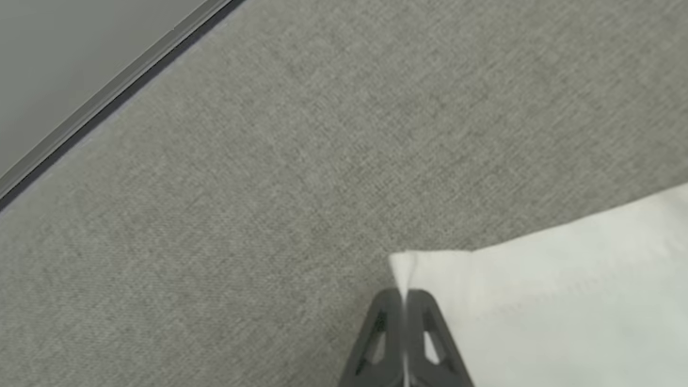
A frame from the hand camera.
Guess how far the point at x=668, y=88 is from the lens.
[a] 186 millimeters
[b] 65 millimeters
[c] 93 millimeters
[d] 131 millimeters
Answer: d
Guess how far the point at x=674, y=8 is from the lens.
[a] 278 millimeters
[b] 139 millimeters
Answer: b
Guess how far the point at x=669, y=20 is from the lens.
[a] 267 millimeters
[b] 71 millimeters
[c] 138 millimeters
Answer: c
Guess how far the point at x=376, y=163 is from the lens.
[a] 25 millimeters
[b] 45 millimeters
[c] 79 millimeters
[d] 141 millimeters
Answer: d
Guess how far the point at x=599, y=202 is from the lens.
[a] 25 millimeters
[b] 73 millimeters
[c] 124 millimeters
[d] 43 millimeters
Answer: c
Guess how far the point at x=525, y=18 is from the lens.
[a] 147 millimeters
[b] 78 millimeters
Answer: a
